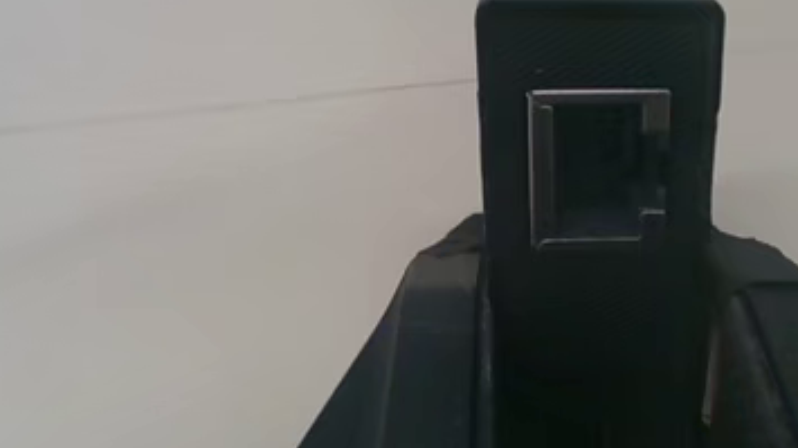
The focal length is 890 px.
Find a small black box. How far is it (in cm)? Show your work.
Location: (599, 30)
Endpoints: (486, 239), (706, 239)
Size in pixels = 706 - 486 = 220 px
Real size: about 2.0 cm
Distance from the camera = focal length * real size / size in pixels = 890 * 2.0 / 220 = 8.1 cm
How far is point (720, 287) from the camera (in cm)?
8.0
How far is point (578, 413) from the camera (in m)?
0.084
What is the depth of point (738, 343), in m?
0.074
